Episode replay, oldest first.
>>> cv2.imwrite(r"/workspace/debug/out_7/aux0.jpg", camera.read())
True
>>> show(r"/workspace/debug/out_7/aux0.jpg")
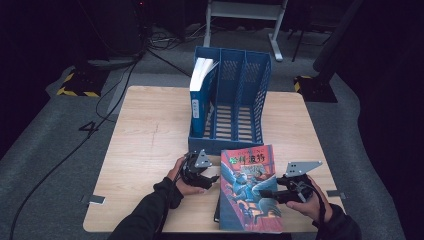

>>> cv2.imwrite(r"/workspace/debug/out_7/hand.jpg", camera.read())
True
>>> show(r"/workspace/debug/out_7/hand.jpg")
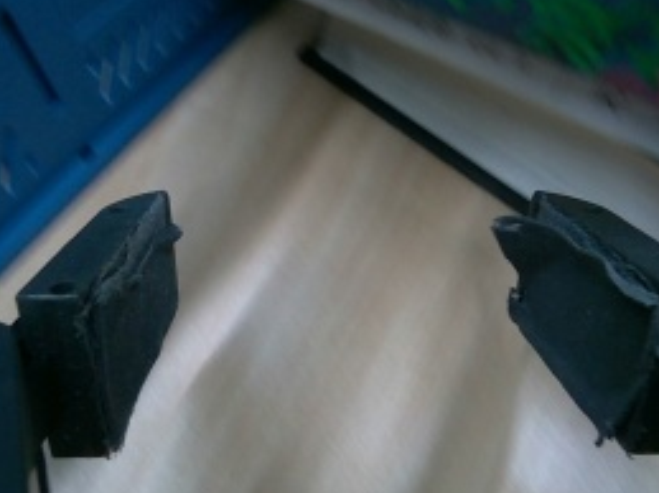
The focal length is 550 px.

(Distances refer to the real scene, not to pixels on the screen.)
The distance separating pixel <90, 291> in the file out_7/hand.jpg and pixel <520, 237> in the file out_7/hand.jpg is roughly 69 millimetres.
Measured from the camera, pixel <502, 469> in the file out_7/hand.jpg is 104 millimetres away.
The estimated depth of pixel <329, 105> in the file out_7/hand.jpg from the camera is 147 millimetres.
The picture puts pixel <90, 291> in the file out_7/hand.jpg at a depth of 70 millimetres.
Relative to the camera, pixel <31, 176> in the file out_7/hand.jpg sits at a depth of 120 millimetres.
